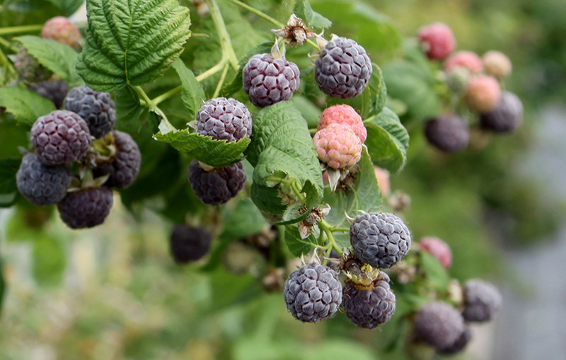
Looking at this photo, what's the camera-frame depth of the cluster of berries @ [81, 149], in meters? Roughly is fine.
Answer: Approx. 0.25 m.
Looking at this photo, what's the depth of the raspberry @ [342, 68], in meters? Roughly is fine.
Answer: Approx. 0.23 m.
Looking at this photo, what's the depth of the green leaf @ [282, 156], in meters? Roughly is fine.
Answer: Approx. 0.21 m.
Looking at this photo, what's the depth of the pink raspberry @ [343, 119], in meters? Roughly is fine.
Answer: Approx. 0.22 m.
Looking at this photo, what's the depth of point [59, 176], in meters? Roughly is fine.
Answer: Approx. 0.25 m.
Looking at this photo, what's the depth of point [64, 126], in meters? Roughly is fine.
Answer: Approx. 0.24 m.
